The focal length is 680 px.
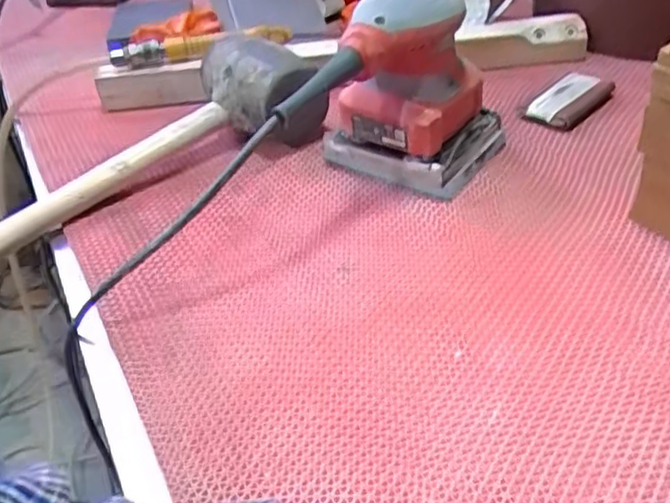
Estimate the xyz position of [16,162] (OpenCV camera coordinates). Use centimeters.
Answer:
(-39.0, -10.9, 83.0)

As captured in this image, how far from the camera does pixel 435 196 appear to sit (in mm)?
523

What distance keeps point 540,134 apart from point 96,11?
690 mm

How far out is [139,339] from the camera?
437 millimetres

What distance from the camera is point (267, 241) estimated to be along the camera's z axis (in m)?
0.496

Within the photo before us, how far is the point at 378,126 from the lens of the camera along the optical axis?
52.3 cm

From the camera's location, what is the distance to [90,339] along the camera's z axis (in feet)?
1.472

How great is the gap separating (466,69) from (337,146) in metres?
0.119

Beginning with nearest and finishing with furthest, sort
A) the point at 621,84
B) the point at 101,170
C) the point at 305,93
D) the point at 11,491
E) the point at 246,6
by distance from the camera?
the point at 11,491 < the point at 305,93 < the point at 101,170 < the point at 621,84 < the point at 246,6

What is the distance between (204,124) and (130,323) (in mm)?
207

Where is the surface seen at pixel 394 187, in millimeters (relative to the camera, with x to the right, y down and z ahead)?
(47, -51, 536)

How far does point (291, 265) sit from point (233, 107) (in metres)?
0.172

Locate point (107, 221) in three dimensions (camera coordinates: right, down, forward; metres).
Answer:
(-0.182, -0.024, 0.543)

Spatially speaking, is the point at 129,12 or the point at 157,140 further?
the point at 129,12

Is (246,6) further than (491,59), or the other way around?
(246,6)

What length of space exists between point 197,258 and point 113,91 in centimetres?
28.7

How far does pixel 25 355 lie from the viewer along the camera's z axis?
155.2 cm

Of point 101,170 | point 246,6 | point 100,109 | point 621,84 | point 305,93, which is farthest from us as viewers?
point 246,6

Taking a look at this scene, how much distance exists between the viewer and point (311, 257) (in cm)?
48.6

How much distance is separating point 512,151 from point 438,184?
94mm

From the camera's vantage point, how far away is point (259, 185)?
1.853ft

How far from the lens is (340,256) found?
0.493m

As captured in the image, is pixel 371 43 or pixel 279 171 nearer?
pixel 371 43
